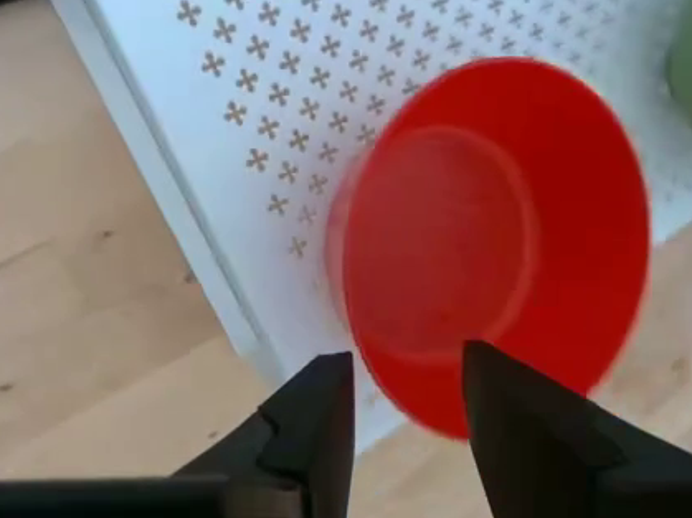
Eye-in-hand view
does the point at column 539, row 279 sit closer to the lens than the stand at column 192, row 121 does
Nope
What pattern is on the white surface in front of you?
Rows of small cross-shaped holes or marks
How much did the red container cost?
I can't tell its price from the photo.
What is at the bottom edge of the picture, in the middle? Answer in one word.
Gripper
